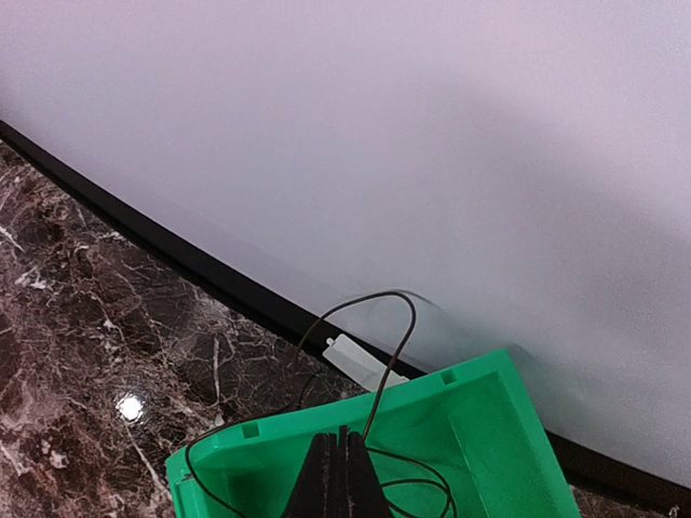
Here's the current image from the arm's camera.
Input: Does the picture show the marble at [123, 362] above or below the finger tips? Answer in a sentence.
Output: In the picture, the marble at [123, 362] is above the finger tips.
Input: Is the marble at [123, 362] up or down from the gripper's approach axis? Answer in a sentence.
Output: For pointing at the marble at [123, 362], the required vertical shift in the gripper's own frame is down.
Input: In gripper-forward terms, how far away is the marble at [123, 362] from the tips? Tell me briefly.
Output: Something like 11.0 centimeters.
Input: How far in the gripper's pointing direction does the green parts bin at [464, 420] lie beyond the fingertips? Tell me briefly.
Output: 7.4 centimeters more.
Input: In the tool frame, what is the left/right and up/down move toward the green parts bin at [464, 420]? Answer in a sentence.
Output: Move the gripper 7.5 centimeters to the right and 8.2 centimeters down.
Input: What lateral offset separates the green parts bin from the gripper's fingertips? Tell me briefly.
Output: About 7.5 centimeters to the right.
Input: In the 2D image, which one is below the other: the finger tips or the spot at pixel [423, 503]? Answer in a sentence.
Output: The spot at pixel [423, 503] appears below the finger tips in the 2D image.
